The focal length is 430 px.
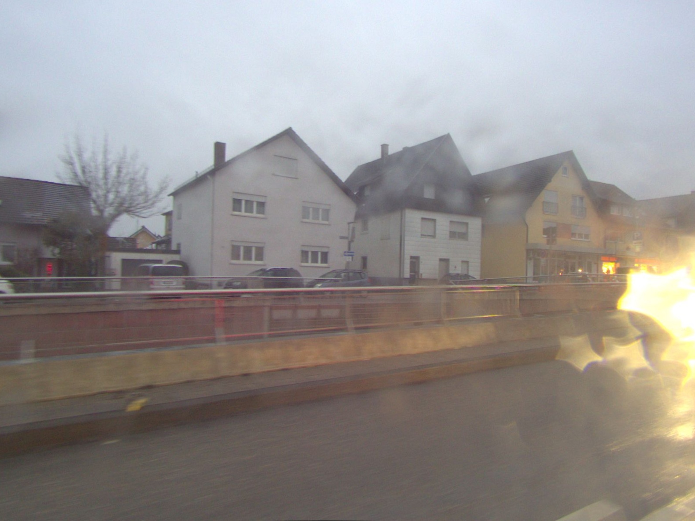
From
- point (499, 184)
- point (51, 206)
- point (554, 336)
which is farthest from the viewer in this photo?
point (499, 184)

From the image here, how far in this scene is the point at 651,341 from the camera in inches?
351

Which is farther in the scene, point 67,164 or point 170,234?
point 170,234

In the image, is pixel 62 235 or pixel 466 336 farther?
pixel 62 235

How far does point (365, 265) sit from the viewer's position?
1502 inches

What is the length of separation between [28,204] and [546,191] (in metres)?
42.5

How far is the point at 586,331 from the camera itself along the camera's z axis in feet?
30.1

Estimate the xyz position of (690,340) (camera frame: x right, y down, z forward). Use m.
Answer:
(6.47, 1.46, 8.42)

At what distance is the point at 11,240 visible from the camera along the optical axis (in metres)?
26.9

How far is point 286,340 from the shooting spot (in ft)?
45.6

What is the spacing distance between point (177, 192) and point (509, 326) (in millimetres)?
27857

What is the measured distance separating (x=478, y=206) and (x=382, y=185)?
8683 mm

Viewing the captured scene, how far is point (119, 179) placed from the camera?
13.0 meters

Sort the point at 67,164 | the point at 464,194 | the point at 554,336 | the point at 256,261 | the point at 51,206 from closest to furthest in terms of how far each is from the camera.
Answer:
the point at 554,336 < the point at 67,164 < the point at 256,261 < the point at 51,206 < the point at 464,194

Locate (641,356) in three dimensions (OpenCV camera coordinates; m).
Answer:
(5.02, 1.58, 7.56)

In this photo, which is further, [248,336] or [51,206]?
[51,206]

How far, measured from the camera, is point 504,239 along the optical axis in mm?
41119

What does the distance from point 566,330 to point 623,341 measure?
1070mm

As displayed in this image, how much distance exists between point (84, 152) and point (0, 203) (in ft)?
60.7

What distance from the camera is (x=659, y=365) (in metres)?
6.80

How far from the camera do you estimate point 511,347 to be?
741cm

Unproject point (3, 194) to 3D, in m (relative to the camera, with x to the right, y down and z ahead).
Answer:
(-23.65, -4.39, 28.36)

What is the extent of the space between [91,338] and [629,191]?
3309cm
